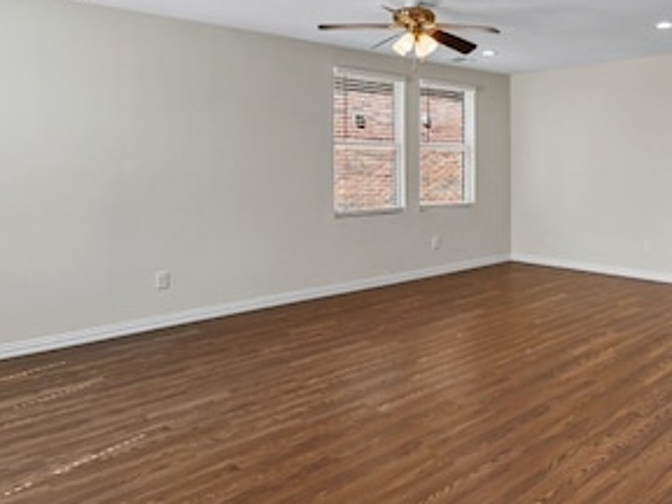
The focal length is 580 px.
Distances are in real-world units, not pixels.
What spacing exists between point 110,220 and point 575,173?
4783mm

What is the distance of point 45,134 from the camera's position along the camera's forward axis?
4753mm

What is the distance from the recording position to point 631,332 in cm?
416

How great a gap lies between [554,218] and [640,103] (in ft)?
6.02

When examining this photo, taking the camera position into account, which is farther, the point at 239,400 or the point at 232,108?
the point at 232,108

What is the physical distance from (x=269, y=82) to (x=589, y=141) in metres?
3.65

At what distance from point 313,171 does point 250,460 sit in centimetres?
339

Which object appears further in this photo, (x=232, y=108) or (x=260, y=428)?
(x=232, y=108)

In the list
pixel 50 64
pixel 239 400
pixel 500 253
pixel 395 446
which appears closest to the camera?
pixel 395 446

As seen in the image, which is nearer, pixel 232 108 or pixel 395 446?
pixel 395 446

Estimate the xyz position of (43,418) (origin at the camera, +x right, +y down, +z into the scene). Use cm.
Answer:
(-142, 82, 372)

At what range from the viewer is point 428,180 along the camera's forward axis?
682cm

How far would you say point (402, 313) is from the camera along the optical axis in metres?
5.25

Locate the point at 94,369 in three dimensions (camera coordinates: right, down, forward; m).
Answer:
(-1.44, 0.70, 4.44)

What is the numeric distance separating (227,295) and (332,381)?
2058 millimetres

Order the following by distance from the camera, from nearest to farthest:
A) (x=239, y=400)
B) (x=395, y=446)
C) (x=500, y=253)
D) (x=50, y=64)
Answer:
(x=395, y=446) → (x=239, y=400) → (x=50, y=64) → (x=500, y=253)

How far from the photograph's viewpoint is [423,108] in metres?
6.64

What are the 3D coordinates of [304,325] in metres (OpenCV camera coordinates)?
(-0.18, 0.56, 5.10)

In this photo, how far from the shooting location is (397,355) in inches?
163

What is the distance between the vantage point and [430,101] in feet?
22.0

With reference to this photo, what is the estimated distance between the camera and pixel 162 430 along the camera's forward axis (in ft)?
11.1

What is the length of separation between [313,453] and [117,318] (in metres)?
2.74

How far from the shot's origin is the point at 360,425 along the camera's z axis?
3.15 meters
